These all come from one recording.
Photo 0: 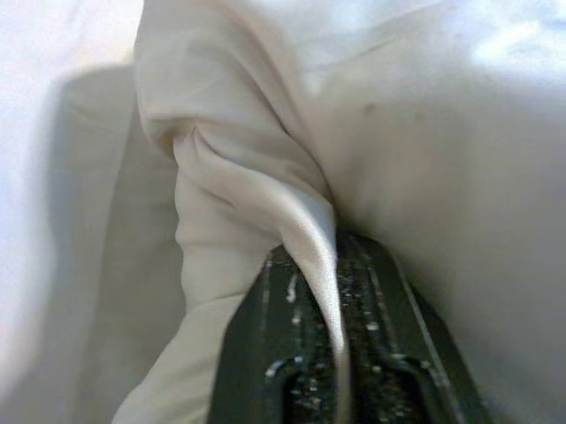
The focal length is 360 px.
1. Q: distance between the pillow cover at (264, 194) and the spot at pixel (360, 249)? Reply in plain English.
The Euclidean distance from the pillow cover at (264, 194) to the spot at pixel (360, 249) measures 2.4 centimeters.
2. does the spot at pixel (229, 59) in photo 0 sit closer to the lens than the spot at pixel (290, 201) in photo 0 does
No
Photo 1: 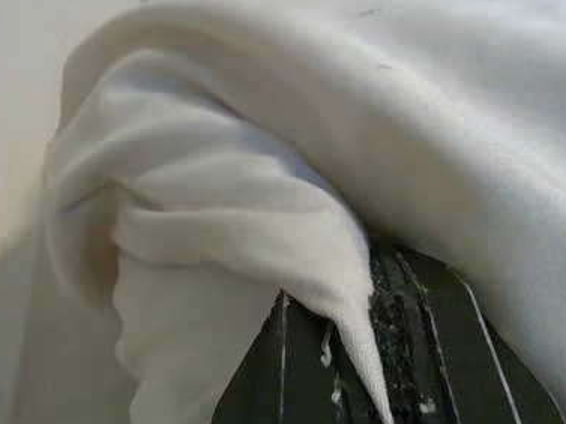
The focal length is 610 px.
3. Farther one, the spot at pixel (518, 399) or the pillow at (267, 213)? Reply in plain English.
Of the spot at pixel (518, 399) and the pillow at (267, 213), the more remote from the camera is the pillow at (267, 213).
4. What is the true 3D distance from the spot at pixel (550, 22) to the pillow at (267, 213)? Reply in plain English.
The straight-line distance between the spot at pixel (550, 22) and the pillow at (267, 213) is 5.6 centimeters.
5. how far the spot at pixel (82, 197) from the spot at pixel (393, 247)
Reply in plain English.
The distance separating the spot at pixel (82, 197) and the spot at pixel (393, 247) is roughly 8.5 centimeters.
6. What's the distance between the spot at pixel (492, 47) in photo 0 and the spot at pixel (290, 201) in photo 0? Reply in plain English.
Taking depth into account, the spot at pixel (492, 47) in photo 0 and the spot at pixel (290, 201) in photo 0 are 4.7 centimeters apart.
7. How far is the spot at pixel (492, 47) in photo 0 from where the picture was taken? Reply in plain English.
The range from the camera to the spot at pixel (492, 47) in photo 0 is 6.6 centimeters.
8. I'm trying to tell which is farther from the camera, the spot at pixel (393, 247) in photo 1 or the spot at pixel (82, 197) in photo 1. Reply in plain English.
Measured from the camera, the farther of the spot at pixel (393, 247) in photo 1 and the spot at pixel (82, 197) in photo 1 is the spot at pixel (82, 197) in photo 1.
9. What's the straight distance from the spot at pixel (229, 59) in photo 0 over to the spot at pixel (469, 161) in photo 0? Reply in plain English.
Going straight from the spot at pixel (229, 59) in photo 0 to the spot at pixel (469, 161) in photo 0 covers 6.6 centimeters.
